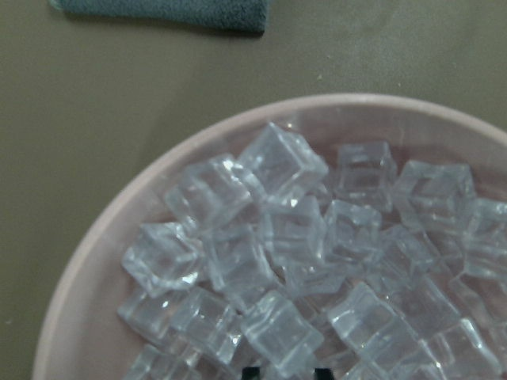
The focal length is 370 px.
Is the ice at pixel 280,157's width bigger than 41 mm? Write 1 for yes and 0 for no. 0
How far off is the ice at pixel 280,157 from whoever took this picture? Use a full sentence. From the lens, the ice at pixel 280,157 is about 138 mm away.
